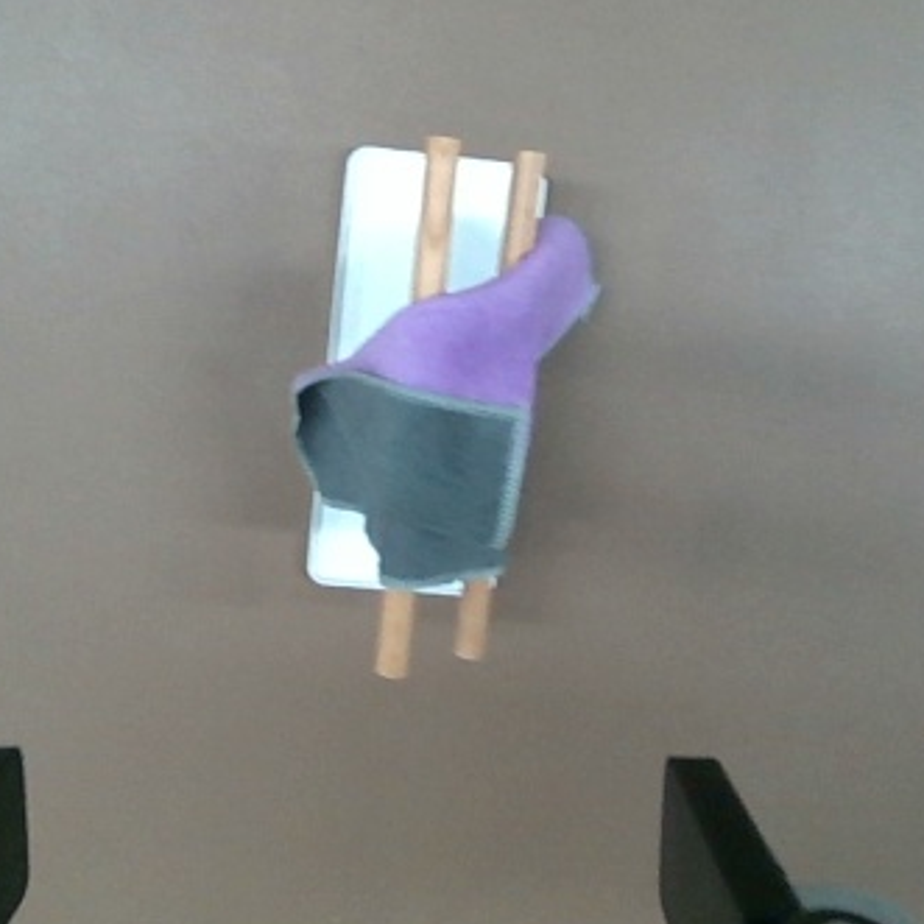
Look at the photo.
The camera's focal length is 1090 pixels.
L/R of the towel at pixel (448, 400) w.r.t. gripper ... Right
TCP to the towel at pixel (448, 400) along tool axis ... 30.4 centimetres
the rack at pixel (358, 213) offset from fingertips along pointing direction ... 42.6 centimetres
